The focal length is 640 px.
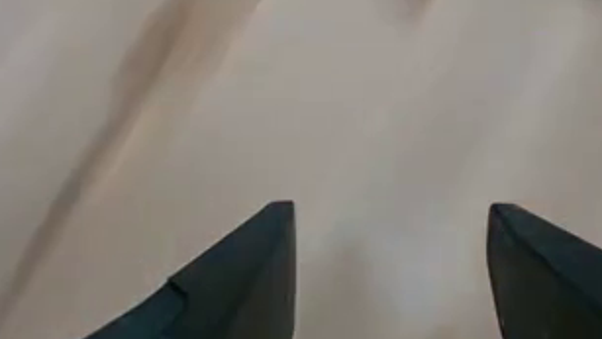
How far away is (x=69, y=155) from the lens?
172mm

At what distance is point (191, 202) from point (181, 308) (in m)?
0.104

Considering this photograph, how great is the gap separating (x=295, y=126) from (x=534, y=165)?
0.070 m

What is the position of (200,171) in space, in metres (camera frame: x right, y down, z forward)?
(-0.027, 0.000, 0.174)

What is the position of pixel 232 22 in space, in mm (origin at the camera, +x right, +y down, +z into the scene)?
(-20, -42, 181)

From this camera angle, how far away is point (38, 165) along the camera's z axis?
17.1cm

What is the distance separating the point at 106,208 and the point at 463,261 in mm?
97

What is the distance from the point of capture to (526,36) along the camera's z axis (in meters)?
0.188

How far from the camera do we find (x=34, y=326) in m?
0.165

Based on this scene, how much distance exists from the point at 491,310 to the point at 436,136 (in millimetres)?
50

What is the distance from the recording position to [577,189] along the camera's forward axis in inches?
7.15

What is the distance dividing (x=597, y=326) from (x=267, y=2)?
0.451 feet

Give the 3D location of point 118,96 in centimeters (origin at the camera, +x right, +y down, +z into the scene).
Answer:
(-5.0, -2.0, 17.5)

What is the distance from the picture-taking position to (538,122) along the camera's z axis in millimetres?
184

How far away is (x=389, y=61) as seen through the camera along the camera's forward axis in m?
0.183

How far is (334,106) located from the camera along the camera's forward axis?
18.0cm

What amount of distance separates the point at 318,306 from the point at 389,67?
70mm

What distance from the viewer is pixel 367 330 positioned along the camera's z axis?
0.171m
